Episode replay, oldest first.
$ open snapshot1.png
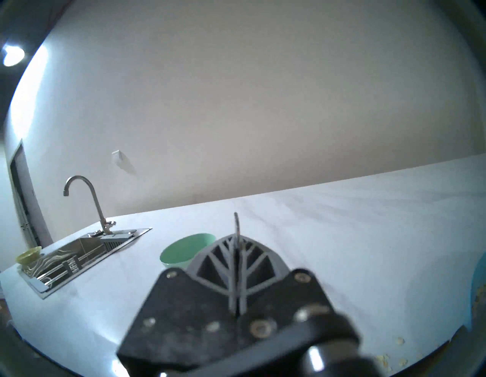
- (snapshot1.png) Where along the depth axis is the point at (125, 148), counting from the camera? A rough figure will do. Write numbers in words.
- One hundred twelve centimetres
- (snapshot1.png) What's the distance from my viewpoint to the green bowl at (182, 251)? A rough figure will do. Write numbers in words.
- Thirty-nine centimetres
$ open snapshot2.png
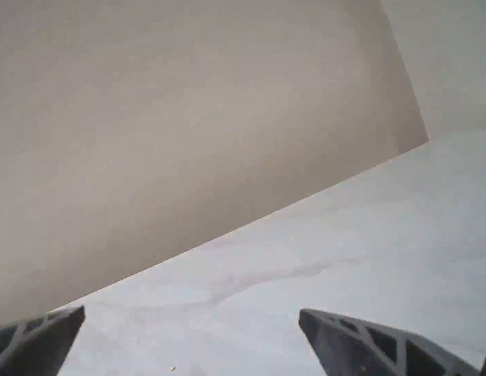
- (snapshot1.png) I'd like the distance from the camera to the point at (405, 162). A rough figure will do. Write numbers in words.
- Seventy-two centimetres
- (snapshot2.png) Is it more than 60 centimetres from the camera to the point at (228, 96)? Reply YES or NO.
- YES
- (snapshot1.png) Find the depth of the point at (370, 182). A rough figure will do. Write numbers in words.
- Fifty-seven centimetres
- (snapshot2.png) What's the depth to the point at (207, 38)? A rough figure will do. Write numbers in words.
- Ninety centimetres
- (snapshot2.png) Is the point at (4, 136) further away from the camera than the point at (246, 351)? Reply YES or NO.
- YES
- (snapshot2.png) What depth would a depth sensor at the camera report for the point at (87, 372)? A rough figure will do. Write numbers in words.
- Forty-two centimetres
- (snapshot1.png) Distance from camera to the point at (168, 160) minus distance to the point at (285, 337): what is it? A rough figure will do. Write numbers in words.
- One hundred one centimetres
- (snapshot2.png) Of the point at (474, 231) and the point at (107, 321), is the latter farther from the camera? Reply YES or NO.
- YES
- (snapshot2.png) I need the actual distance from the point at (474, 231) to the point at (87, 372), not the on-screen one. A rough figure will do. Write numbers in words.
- Fifty-five centimetres
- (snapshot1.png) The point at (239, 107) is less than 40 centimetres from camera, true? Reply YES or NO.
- NO
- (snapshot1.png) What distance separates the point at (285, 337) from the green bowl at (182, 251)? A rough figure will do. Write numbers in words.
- Thirty-nine centimetres
